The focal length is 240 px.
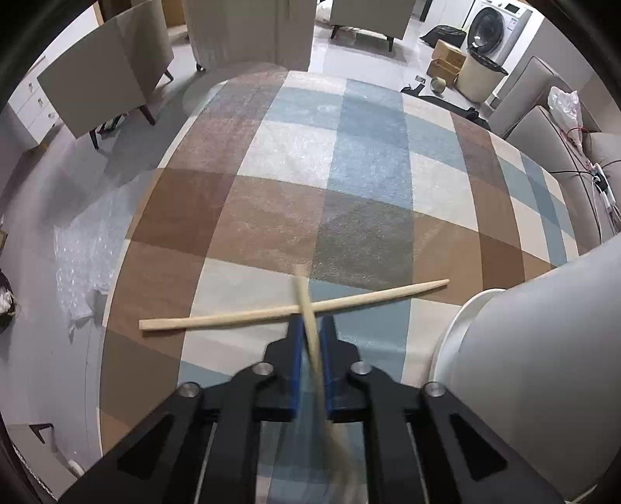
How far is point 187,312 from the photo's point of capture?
0.123 m

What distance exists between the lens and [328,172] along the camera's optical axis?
0.518 feet

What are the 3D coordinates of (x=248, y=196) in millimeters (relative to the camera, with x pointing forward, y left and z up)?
(147, 40, 44)

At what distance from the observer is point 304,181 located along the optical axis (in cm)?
15.4

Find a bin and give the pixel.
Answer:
(481,73)

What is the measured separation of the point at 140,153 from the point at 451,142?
810mm

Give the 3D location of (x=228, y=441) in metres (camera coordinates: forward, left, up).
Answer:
(0.047, 0.021, -0.046)

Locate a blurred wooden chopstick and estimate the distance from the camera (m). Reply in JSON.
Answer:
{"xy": [310, 325], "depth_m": 0.123}

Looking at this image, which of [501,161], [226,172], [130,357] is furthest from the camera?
[501,161]

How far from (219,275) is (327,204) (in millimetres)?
79

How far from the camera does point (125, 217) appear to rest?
474mm

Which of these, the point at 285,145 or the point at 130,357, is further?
the point at 285,145

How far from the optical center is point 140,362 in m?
0.110

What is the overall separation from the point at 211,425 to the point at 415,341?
0.117 meters

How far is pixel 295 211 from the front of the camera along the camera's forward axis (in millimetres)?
146

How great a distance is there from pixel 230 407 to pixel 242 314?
0.067 metres

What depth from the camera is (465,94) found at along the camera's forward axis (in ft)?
2.736

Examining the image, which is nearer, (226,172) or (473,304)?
(473,304)

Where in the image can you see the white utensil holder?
(543, 330)

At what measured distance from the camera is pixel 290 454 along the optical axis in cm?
10.3
